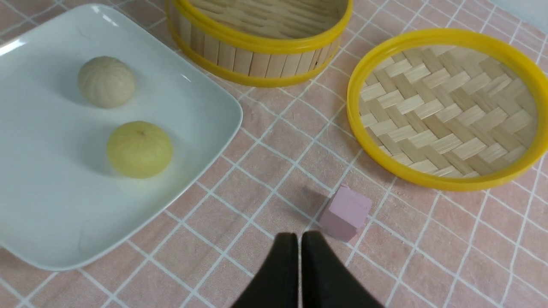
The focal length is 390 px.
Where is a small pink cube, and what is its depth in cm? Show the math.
Pixel: (343, 217)
Edges: (333, 235), (358, 193)
Span in pixels = √((358 − 333)² + (235 − 193)²) = 49 px
True span ≈ 4.8 cm
Distance from the camera = focal length × true span / span in pixels = 390 × 4.8 / 49 = 38.2 cm
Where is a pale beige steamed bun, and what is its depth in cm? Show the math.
Pixel: (105, 75)
Edges: (95, 105), (117, 59)
Span in pixels = √((117 − 95)² + (105 − 59)²) = 51 px
True span ≈ 5.0 cm
Distance from the camera = focal length × true span / span in pixels = 390 × 5.0 / 51 = 38.2 cm
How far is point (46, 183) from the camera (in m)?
0.347
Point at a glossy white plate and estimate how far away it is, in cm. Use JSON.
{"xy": [75, 208], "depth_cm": 34.2}
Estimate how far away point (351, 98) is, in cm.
46.7
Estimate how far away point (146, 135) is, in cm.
34.0
